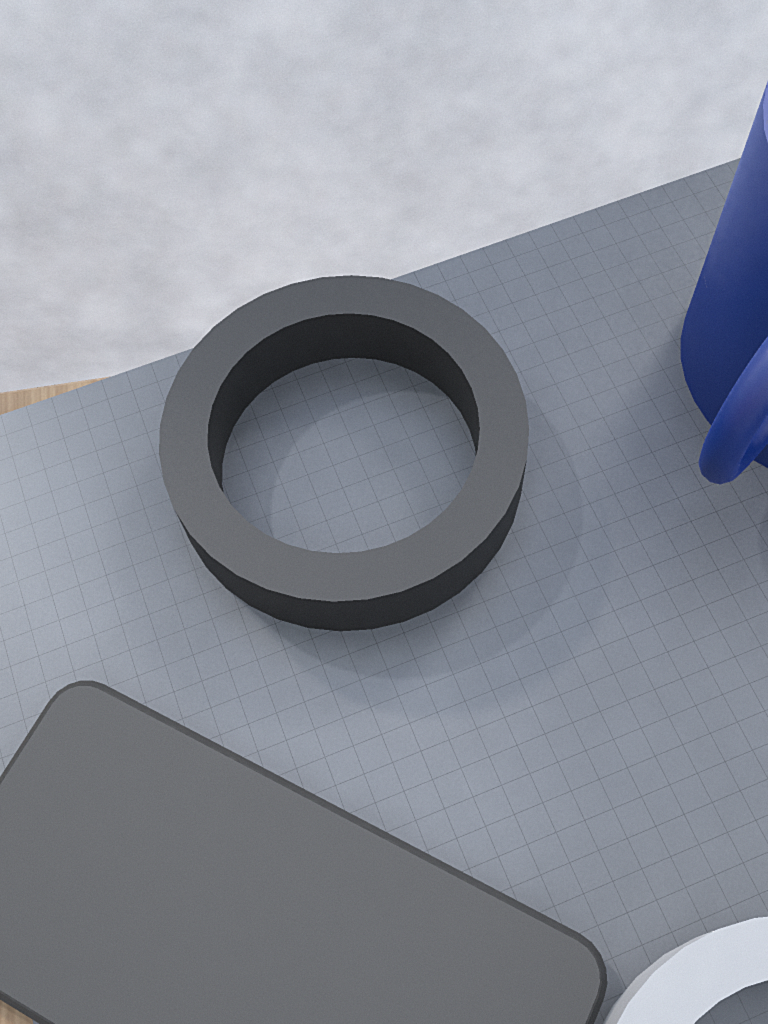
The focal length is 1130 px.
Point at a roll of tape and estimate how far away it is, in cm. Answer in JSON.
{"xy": [318, 336], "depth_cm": 34.1}
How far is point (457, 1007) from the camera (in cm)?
26.7
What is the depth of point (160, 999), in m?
0.270
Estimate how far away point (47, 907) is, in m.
0.280
